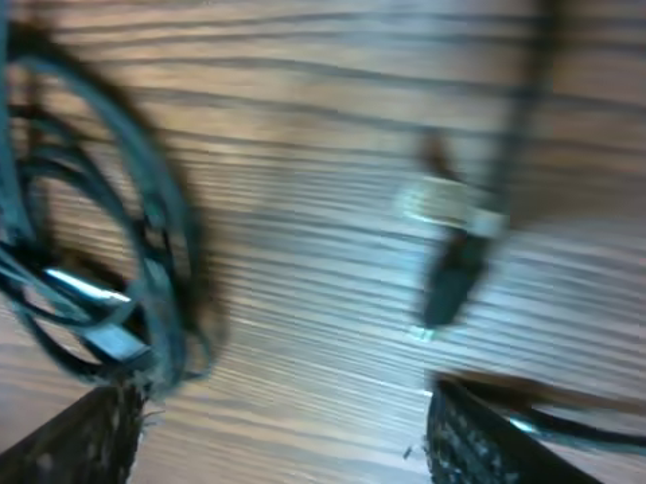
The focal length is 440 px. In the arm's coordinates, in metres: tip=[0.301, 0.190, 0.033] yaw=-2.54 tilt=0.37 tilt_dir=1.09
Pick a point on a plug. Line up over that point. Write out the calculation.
Plug: at (452, 277)
Spot straight below the gripper: (337, 284)
Error right in the picture ≈ 0.030 m
Error up in the picture ≈ 0.012 m
Picture right, in the arm's axes = (cos(yaw), sin(yaw)) = (cos(-2.54), sin(-2.54)) = (-0.824, -0.566)
Picture up, in the arm's axes = (-sin(yaw), cos(yaw)) = (0.566, -0.824)
Move = error right · picture right + error up · picture up = 0.030 · (-0.824, -0.566) + 0.012 · (0.566, -0.824) = (-0.018, -0.027) m
Goal = tip + move = (0.301, 0.190) + (-0.018, -0.027) = (0.283, 0.163) m
Distance to move = √((-0.018)² + (-0.027)²) = 0.032 m
Lined up already (within 0.02 m)? 0.032 ≥ 0.02, so no
